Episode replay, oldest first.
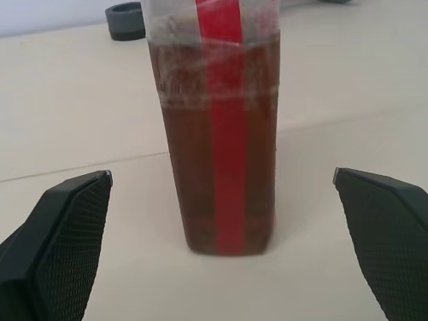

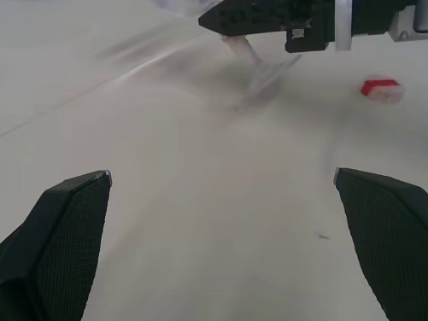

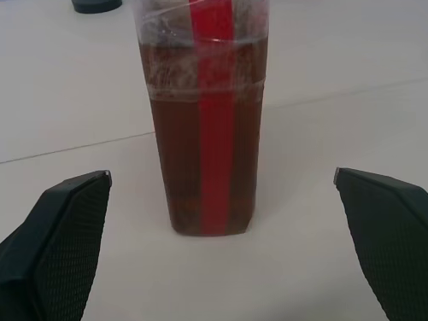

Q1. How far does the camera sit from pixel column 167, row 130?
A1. About 5.1 in.

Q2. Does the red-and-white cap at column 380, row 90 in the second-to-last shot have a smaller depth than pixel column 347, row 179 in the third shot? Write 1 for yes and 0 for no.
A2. 0

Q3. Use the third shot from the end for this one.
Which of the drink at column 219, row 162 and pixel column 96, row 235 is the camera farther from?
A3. The drink at column 219, row 162.

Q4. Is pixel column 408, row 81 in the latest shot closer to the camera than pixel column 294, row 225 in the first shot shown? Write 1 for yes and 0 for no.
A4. 0

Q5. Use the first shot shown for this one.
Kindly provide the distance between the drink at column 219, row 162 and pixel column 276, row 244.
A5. About 2.2 in.

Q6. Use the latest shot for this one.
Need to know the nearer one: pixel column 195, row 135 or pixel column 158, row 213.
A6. Pixel column 195, row 135.

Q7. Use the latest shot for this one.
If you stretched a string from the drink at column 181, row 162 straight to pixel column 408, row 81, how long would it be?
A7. About 8.7 in.

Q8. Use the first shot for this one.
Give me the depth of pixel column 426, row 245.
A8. About 2.6 in.

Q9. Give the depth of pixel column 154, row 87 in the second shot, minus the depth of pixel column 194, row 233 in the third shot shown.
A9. 5.9 in.

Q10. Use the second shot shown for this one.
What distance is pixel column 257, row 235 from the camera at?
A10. About 7.6 in.

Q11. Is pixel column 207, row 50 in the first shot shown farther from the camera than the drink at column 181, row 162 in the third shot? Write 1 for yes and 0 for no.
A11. 0

